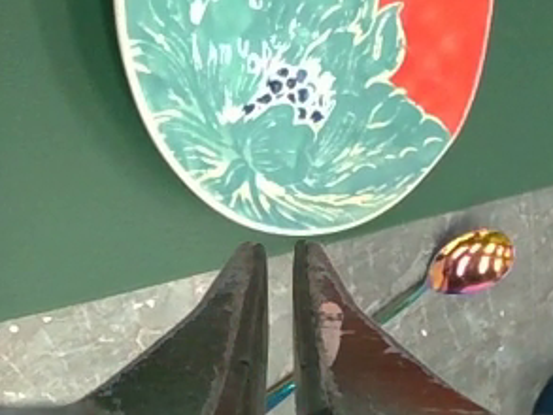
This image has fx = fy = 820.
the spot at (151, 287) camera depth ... 14.2in.
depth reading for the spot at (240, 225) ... 15.1in.
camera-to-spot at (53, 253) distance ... 13.0in.
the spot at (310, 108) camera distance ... 15.0in.
